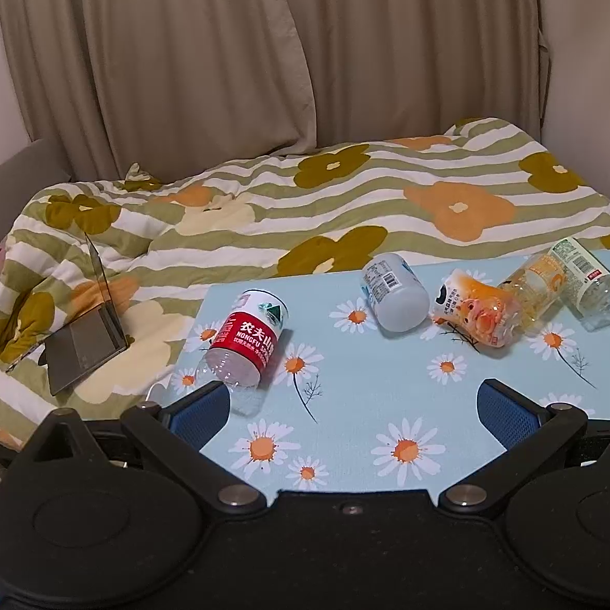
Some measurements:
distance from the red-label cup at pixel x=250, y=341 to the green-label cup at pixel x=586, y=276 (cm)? 37.9cm
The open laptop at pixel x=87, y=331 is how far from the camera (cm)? 78.5cm
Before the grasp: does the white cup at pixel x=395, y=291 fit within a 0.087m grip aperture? Yes
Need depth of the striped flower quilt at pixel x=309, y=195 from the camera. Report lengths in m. 1.141m
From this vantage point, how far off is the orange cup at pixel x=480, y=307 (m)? 0.375m
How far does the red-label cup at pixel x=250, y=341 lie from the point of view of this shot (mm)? 375mm
